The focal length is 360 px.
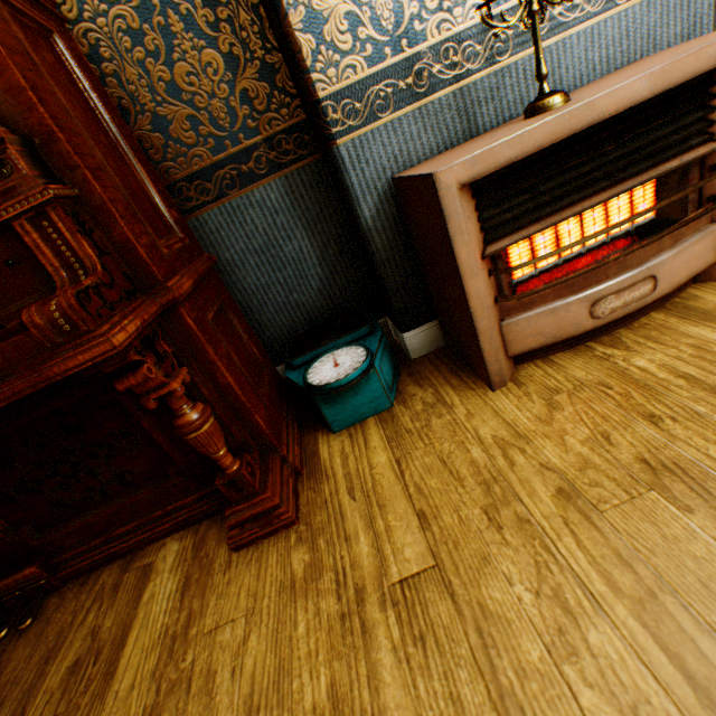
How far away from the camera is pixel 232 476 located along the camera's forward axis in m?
1.30

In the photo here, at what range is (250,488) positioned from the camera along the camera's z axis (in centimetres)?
134

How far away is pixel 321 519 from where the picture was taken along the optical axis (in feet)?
4.35

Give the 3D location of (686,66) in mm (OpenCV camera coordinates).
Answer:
(1033, -917, 1126)

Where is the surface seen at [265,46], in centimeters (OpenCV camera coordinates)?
(-41, -139, 159)

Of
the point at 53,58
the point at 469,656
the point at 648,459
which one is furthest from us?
the point at 53,58

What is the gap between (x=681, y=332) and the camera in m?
1.39

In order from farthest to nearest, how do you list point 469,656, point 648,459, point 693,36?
point 693,36
point 648,459
point 469,656

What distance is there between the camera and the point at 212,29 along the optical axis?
5.05ft

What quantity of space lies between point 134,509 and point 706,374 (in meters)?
2.24

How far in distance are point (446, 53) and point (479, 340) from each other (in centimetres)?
117

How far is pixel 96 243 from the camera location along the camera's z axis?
3.47 feet

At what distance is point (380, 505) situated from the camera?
50.3 inches

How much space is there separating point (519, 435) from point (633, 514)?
40cm

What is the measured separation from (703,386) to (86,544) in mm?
2453

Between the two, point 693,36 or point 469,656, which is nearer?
point 469,656

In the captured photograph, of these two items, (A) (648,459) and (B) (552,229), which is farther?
(B) (552,229)

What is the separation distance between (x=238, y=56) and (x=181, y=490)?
1930 mm

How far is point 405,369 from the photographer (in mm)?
1946

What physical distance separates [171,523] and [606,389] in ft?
6.02

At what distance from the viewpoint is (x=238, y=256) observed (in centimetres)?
194

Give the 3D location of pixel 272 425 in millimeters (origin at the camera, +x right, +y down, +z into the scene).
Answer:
(-381, 301, 1594)

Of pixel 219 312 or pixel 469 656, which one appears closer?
pixel 469 656
